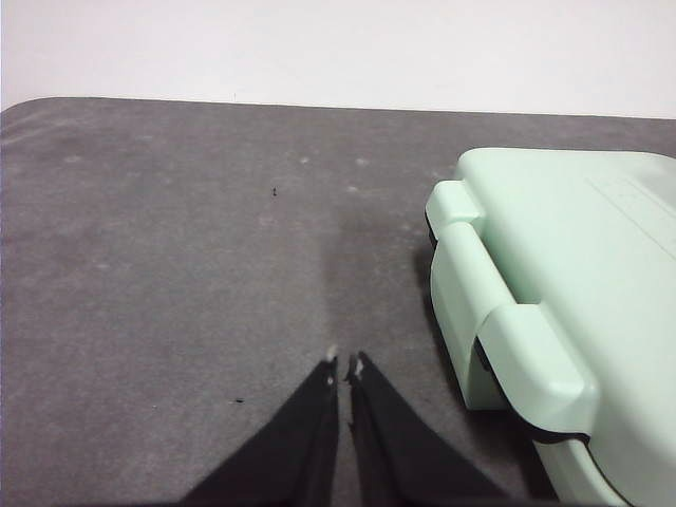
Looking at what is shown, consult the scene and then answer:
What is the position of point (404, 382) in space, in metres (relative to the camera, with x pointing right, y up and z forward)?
(0.032, -0.072, 0.267)

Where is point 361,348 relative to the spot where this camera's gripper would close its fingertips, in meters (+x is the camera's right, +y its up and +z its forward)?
(0.009, -0.027, 0.165)

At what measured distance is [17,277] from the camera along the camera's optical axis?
32.4cm

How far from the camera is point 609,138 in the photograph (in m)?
0.638

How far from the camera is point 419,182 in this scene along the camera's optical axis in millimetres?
490

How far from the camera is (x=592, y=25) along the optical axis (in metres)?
0.652

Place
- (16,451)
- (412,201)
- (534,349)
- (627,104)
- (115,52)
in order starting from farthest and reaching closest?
(627,104)
(115,52)
(412,201)
(16,451)
(534,349)

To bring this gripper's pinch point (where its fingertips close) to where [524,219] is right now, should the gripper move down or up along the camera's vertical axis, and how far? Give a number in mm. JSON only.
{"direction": "up", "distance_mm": 48}

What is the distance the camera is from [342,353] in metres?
0.284

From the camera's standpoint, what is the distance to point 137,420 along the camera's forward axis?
0.776 ft

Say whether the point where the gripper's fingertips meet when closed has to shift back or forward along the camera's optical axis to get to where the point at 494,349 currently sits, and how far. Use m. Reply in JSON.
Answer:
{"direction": "forward", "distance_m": 0.080}

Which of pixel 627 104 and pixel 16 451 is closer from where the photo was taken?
pixel 16 451

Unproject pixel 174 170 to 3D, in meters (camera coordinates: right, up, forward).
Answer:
(-0.170, 0.083, 0.477)

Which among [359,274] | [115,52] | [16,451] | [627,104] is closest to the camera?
[16,451]

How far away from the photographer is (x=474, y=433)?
241 millimetres

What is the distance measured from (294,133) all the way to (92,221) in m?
0.275

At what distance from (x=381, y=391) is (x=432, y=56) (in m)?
0.645

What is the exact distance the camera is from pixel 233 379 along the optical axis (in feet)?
0.857

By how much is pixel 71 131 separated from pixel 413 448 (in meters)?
0.595

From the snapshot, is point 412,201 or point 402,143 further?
point 402,143

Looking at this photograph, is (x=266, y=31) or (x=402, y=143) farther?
(x=266, y=31)

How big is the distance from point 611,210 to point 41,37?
675mm

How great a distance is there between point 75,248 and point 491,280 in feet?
0.974

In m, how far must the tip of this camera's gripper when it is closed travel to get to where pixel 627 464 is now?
0.105

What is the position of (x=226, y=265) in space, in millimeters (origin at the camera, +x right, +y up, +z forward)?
(-87, -8, 349)

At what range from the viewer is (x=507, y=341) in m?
0.196

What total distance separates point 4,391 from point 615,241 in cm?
31.8
